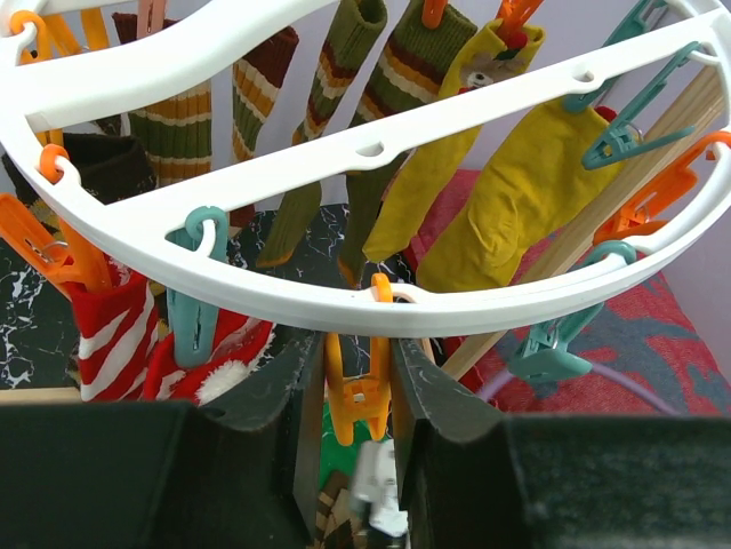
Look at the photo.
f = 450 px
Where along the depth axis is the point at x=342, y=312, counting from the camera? approximately 12 centimetres
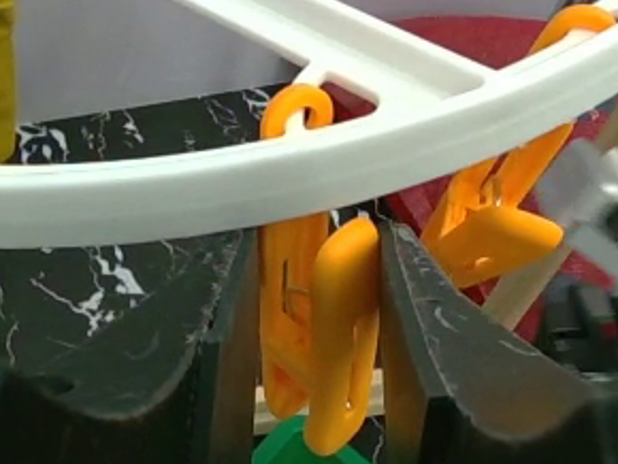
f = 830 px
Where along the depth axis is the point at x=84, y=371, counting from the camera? approximately 8 centimetres
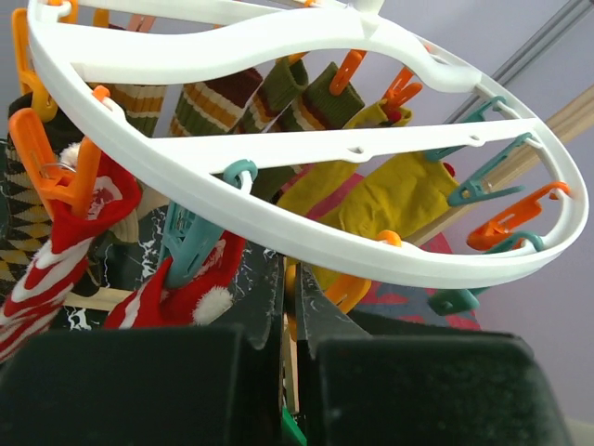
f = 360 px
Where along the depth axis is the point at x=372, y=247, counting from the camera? approximately 11 centimetres
